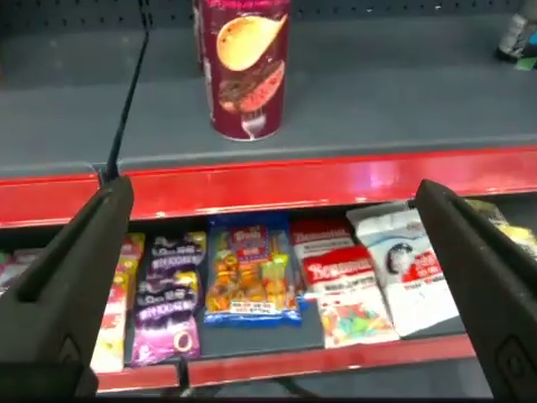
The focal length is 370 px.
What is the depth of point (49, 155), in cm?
30.3
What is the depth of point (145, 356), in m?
0.586
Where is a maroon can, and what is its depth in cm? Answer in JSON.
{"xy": [246, 23], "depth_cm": 24.6}
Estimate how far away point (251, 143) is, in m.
0.305
